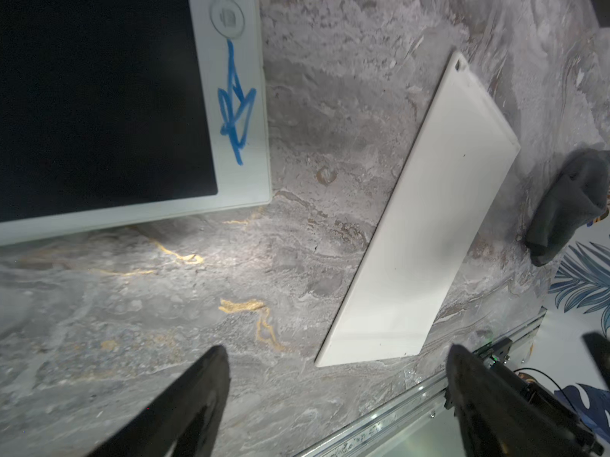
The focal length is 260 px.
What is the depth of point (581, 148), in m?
0.39
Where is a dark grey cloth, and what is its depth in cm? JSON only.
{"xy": [574, 202], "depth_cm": 37.5}
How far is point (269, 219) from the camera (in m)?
0.15
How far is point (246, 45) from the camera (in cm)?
11.4
